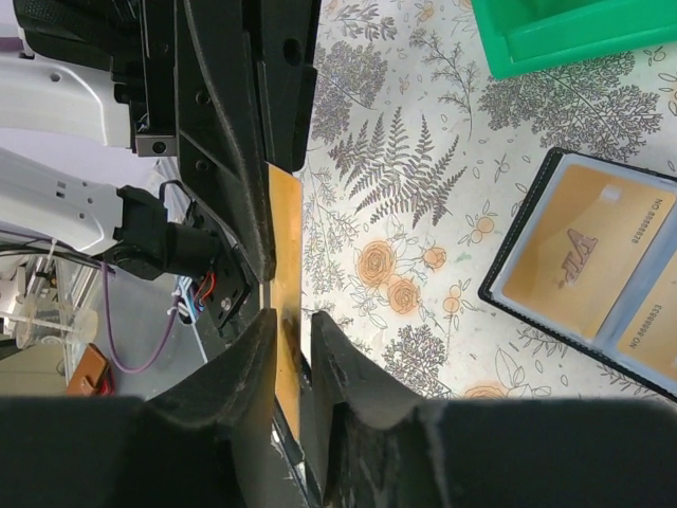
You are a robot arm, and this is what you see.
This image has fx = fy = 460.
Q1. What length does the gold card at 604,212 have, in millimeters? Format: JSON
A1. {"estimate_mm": 85}

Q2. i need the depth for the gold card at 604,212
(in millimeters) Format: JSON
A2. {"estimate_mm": 245}

